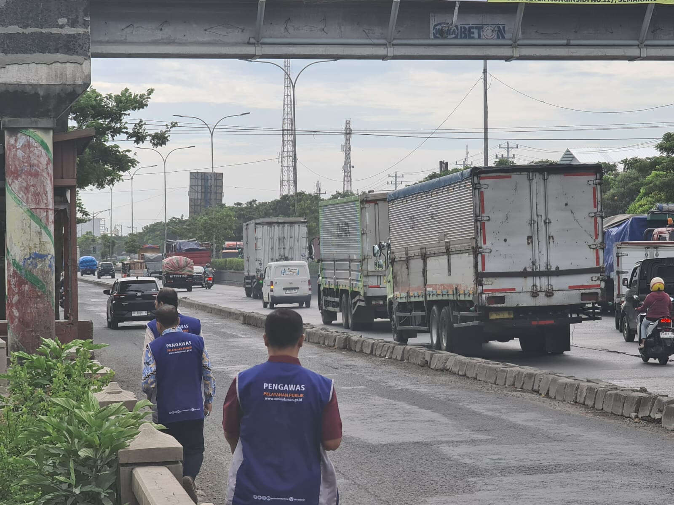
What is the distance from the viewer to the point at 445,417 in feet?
38.3

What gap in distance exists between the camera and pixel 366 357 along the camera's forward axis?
64.3 feet

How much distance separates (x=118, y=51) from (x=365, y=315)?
37.4ft

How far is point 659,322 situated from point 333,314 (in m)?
14.3

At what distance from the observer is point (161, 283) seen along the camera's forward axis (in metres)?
72.2

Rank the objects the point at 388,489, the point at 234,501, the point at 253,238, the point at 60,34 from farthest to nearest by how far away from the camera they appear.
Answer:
the point at 253,238
the point at 60,34
the point at 388,489
the point at 234,501

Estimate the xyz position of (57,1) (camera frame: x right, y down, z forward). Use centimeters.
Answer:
(-459, -413, 1581)

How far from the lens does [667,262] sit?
20719mm

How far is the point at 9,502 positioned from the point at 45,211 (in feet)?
35.5

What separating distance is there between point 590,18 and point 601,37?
0.47 m

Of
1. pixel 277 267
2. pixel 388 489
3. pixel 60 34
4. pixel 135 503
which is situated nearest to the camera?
pixel 135 503

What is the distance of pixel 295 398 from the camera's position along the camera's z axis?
4.07m

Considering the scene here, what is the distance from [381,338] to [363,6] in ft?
28.7

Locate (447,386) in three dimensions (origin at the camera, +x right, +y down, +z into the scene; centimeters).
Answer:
(169, 205, 1477)

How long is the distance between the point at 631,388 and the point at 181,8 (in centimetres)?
1100

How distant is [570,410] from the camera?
12.0 meters

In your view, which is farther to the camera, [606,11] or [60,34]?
[606,11]

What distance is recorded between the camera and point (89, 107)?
99.5 feet

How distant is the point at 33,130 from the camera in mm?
16109

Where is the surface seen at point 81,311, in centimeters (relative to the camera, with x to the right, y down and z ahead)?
(-1037, 240, 3900)

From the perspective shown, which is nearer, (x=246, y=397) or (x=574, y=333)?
(x=246, y=397)

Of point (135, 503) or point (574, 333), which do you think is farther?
point (574, 333)

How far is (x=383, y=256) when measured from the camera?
2456cm
